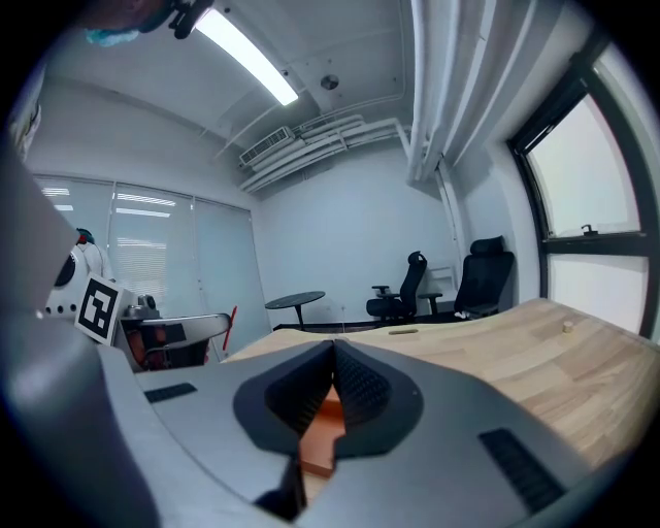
the depth at the spot at (292, 275), in feet?
Answer: 8.5
Is distance camera to the spot at (397, 236) smaller than 10ft?
Answer: yes
Measure the straight-line distance from the spot at (292, 275) to the spot at (409, 165). Report lengths in feet.
Answer: 7.6
How far is the spot at (281, 262) to the spot at (325, 219), in feet?
Answer: 3.5
Range to the spot at (311, 317), in feet?
Answer: 8.3
